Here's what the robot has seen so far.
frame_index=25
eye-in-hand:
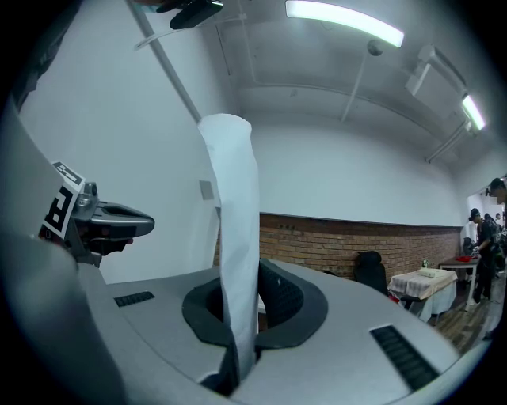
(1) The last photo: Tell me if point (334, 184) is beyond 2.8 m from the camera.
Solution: No
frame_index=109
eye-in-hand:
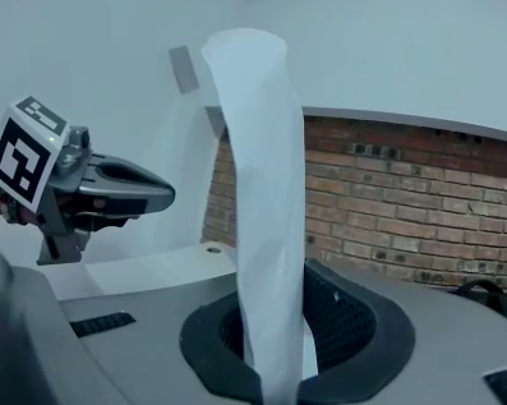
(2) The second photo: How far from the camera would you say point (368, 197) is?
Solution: Approximately 0.66 m
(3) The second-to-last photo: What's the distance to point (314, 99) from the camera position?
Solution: Approximately 1.36 m
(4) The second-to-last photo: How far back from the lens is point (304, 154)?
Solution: Approximately 1.38 m
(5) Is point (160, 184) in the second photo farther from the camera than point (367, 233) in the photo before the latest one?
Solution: No
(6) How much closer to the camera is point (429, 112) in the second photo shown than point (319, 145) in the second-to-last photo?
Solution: 0.98 m
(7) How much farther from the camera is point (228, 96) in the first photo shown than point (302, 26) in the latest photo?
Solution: 0.68 m
